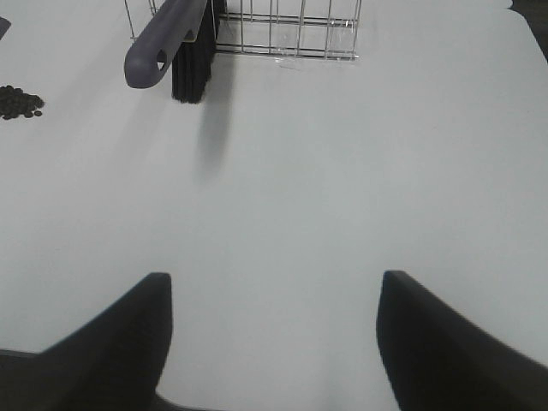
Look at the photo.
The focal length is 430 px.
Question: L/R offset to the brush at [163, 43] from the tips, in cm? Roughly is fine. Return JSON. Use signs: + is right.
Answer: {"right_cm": -9}

